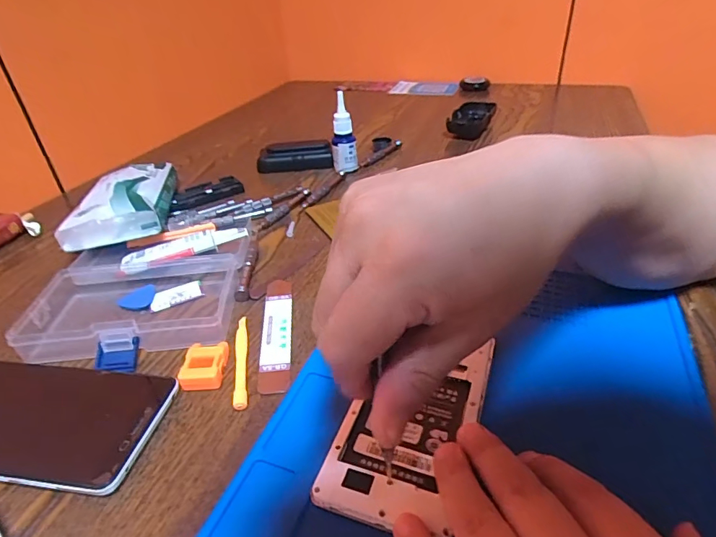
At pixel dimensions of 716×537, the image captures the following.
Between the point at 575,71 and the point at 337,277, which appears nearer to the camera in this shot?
the point at 337,277

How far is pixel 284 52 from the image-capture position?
2.972 ft

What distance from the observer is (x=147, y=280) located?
388mm

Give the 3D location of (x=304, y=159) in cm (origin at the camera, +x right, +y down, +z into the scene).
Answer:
(-6.9, -13.9, 57.3)

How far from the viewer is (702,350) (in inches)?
11.31

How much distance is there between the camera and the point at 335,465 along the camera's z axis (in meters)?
0.227

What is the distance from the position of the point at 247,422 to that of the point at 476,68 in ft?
3.456

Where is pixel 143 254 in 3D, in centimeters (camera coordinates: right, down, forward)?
(-19.5, -1.3, 40.9)

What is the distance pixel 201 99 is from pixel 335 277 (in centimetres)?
103.8

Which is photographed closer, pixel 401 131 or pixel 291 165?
pixel 291 165

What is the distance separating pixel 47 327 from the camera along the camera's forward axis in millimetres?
348

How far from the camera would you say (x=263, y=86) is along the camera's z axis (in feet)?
3.399

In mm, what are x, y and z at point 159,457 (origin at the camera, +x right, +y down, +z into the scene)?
(-109, 105, 248)

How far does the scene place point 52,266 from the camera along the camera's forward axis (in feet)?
1.413

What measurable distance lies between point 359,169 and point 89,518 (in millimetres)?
447

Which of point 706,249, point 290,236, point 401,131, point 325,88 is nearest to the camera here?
point 706,249

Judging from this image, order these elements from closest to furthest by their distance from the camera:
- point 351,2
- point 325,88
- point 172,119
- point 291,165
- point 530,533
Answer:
point 530,533 < point 291,165 < point 351,2 < point 325,88 < point 172,119

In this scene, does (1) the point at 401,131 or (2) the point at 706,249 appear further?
(1) the point at 401,131

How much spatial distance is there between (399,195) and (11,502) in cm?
25.3

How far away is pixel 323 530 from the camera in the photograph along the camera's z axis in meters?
0.208

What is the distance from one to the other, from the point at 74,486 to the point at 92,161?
115.8 centimetres

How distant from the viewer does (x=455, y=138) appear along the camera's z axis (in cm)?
63.1

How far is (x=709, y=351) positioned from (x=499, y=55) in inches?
36.82
